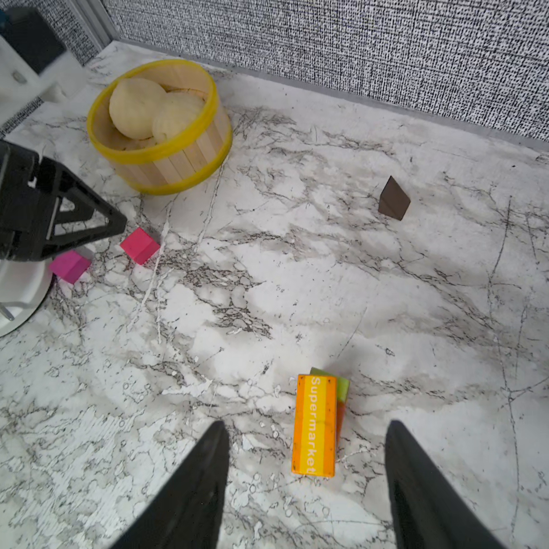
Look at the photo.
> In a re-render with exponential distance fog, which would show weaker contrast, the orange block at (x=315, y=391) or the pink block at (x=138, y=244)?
The pink block.
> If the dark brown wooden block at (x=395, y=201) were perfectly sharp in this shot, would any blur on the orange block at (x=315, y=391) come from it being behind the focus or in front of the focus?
In front of the focus.
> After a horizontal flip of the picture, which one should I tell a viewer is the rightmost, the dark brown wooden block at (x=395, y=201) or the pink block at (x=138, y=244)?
The pink block.
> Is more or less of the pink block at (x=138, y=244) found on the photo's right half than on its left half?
Less.
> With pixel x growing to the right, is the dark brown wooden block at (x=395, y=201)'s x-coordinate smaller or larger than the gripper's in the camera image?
Larger.
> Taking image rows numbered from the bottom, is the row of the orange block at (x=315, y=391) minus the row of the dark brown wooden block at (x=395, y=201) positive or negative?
Negative.
